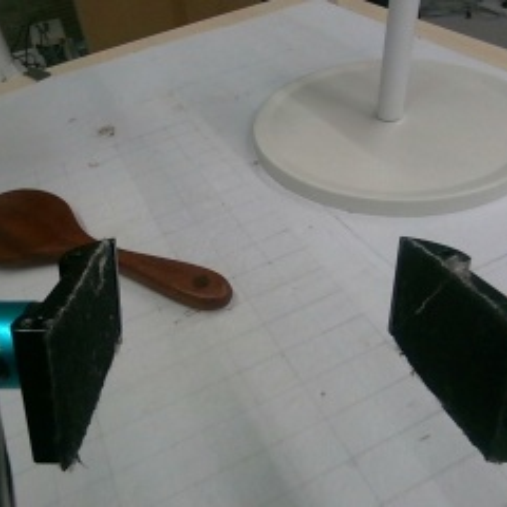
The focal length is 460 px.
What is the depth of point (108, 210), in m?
0.339
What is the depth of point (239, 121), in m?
0.404
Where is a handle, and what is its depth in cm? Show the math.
Location: (184, 282)
Opposite edges: (167, 296), (179, 262)
Apparent span = √((179 − 167)² + (296 − 262)²) = 36 px
Real span ≈ 2.1 cm
Distance = focal length × real span / apparent span = 460 × 2.1 / 36 = 26.8 cm
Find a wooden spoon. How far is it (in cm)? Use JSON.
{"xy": [17, 229], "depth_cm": 32.5}
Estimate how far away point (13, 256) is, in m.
0.299
